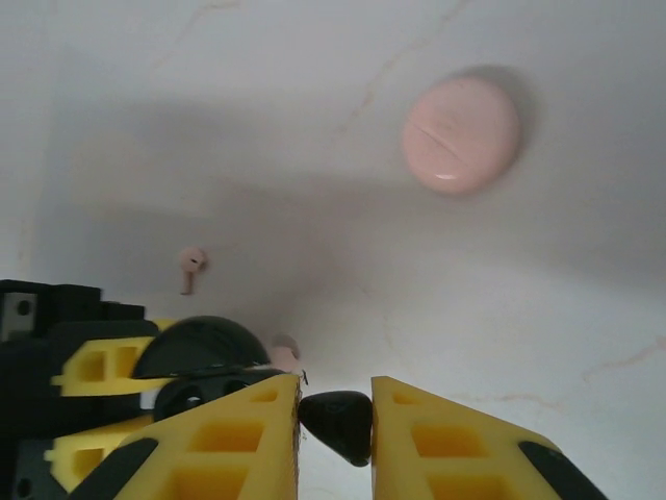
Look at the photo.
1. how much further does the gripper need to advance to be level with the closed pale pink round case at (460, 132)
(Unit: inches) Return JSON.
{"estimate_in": 4.0}
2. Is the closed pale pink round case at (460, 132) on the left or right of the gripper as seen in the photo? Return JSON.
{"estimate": "right"}
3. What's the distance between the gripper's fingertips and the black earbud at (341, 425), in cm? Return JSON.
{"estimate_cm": 0.9}
